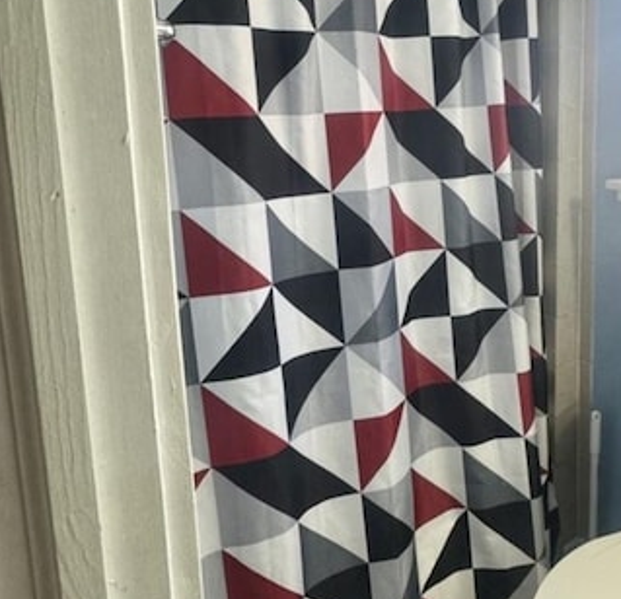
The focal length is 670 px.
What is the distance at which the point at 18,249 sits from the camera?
14.3 inches

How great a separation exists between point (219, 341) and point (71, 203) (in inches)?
39.6

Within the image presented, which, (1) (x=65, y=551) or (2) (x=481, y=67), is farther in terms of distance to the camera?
(2) (x=481, y=67)

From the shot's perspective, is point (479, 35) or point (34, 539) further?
point (479, 35)

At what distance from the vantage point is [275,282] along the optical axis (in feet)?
4.63

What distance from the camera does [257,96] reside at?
51.6 inches

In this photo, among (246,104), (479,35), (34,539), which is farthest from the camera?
(479,35)

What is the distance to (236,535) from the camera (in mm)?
1510

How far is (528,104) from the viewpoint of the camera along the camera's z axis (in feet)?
5.37

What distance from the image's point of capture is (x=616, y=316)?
5.81 feet

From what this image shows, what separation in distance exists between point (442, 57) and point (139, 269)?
1.30 metres

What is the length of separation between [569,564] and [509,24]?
1288 mm

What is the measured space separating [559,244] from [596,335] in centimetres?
30

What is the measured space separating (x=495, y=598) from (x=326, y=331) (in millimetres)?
945

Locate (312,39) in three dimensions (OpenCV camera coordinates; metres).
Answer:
(0.00, -0.54, 1.34)

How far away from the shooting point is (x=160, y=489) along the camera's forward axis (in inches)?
17.6

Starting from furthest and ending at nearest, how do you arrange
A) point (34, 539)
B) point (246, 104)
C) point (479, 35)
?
point (479, 35), point (246, 104), point (34, 539)

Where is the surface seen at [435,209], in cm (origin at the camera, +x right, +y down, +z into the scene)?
(30, -22, 158)

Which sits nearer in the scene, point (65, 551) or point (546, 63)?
point (65, 551)

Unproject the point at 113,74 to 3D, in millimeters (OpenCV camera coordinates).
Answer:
(-104, -122, 370)

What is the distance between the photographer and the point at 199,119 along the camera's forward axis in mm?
1281

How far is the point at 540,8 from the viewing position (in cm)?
163

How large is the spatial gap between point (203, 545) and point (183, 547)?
1.05 meters
